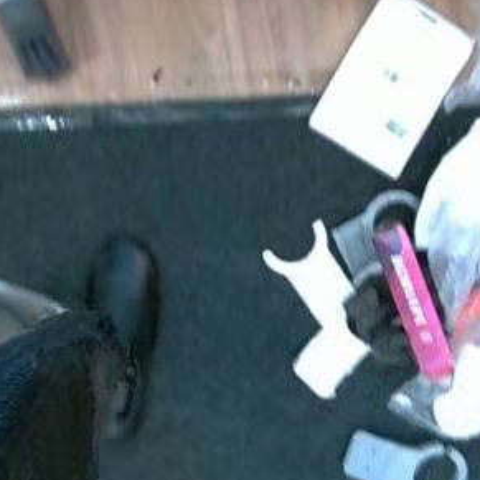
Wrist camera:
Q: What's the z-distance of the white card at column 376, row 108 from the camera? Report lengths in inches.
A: approximately 24.9 in
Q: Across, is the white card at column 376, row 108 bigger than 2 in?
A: yes
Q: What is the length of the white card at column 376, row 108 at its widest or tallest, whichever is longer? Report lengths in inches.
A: approximately 6.0 in
